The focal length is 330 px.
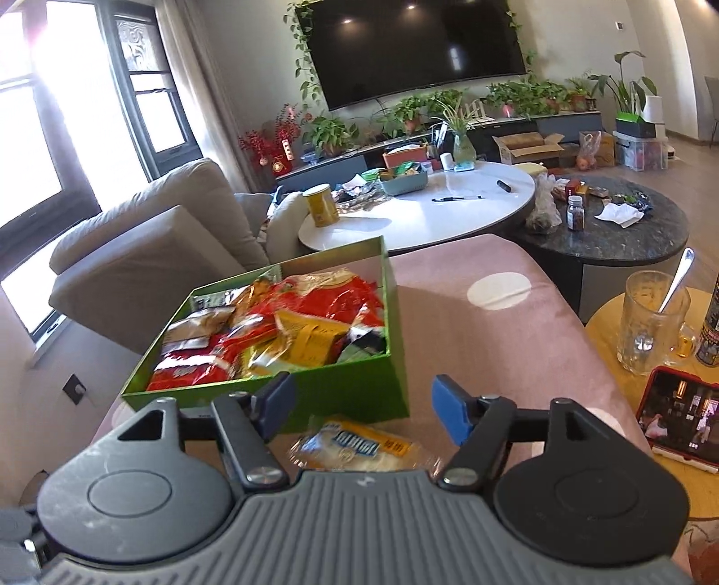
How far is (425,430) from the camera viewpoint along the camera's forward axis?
0.231 metres

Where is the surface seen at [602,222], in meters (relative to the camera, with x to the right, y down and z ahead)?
(0.644, -0.206, 0.711)

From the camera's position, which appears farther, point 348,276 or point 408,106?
point 408,106

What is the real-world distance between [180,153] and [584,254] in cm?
229.1

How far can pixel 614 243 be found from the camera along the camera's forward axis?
628mm

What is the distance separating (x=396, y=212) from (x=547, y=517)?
930 mm

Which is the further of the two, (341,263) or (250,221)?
(250,221)

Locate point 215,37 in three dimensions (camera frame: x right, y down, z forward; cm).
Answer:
(-116.2, -205.6, 181.8)

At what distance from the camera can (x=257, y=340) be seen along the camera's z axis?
28.8 cm

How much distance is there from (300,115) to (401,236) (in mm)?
1928

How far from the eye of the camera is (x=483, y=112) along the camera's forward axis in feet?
6.851

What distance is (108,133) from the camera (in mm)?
1253

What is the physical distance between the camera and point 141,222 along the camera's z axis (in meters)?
0.581

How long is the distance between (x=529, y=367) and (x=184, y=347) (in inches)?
12.87

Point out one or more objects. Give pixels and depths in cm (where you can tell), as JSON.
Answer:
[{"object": "phone", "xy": [683, 419]}, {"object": "yellow snack pack", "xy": [360, 448], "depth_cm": 19.8}, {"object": "glass mug", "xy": [652, 329]}, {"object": "round white table", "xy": [432, 216], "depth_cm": 82.5}, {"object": "sofa", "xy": [148, 252], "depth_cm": 53.3}, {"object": "yellow side table", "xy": [602, 324], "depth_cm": 37.0}]

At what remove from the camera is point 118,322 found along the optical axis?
709 mm

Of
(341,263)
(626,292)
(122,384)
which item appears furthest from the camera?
(122,384)

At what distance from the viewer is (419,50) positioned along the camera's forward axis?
1.905 metres
